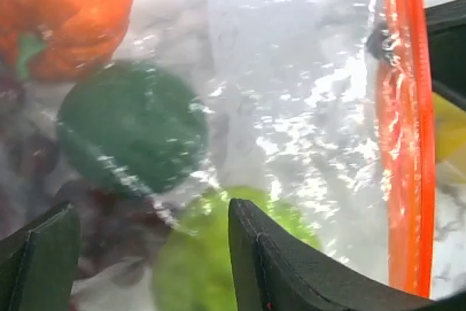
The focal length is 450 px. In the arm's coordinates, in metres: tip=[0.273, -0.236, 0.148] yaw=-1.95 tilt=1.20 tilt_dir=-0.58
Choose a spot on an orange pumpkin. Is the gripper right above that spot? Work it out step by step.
Orange pumpkin: pixel (52, 2)
Where the gripper would land: (58, 241)
Gap right in the image ~ -0.030 m
Gap up in the image ~ 0.096 m
Image right, in the arm's axes = (cos(yaw), sin(yaw)) = (cos(-1.95), sin(-1.95)) = (-0.370, -0.929)
Image up, in the arm's axes = (-sin(yaw), cos(yaw)) = (0.929, -0.370)
Move = gap right * image right + gap up * image up = -0.030 * (-0.370, -0.929) + 0.096 * (0.929, -0.370) = (0.100, -0.008) m
Target = tip + move = (0.273, -0.236) + (0.100, -0.008) = (0.373, -0.244) m
Length of the move = sqrt(0.100**2 + (-0.008)**2) = 0.100 m
Lined up (within 0.02 m)? 0.100 >= 0.02, so no
